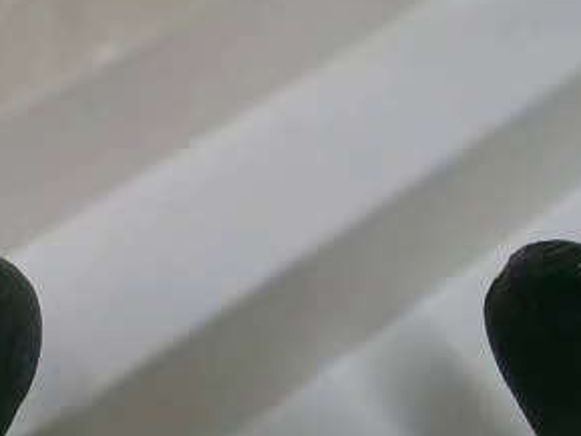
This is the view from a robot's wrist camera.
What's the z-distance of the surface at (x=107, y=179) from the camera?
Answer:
17.1 centimeters.
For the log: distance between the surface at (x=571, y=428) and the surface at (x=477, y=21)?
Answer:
12.5 centimeters.
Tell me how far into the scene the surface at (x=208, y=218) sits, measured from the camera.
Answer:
16.2 centimeters.
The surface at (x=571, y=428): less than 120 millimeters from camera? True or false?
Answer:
True.
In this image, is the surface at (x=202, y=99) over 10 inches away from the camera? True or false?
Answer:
False.
